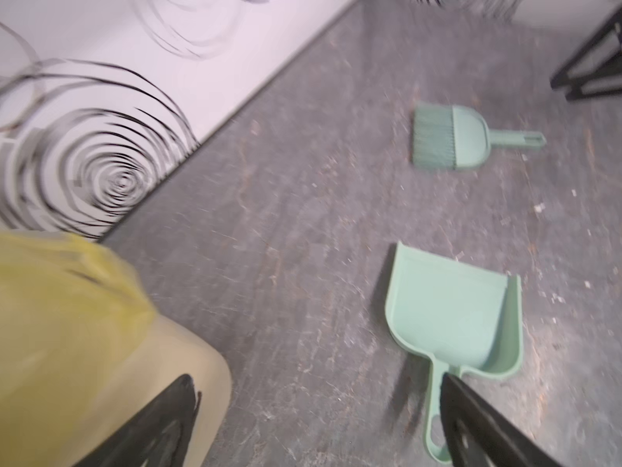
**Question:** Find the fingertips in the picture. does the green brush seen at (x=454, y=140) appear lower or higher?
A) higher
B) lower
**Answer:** A

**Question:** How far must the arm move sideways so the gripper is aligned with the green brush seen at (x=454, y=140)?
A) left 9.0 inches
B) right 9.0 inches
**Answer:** B

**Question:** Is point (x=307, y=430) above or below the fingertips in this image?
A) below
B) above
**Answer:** A

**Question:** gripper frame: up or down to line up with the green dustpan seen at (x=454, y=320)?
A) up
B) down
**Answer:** B

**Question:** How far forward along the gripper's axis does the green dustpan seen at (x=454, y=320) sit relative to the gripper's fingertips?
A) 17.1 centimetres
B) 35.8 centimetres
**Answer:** A

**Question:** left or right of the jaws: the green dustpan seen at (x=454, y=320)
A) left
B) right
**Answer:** B

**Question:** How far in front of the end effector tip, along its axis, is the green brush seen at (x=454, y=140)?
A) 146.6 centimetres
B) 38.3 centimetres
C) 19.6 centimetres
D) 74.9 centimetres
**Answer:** B

